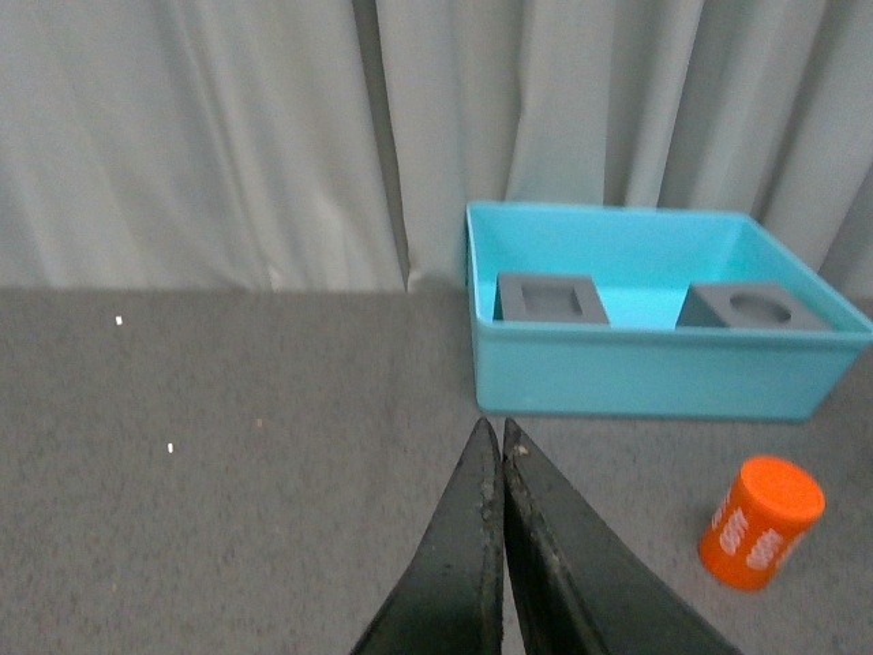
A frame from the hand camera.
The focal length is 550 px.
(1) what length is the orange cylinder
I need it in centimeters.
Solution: 9
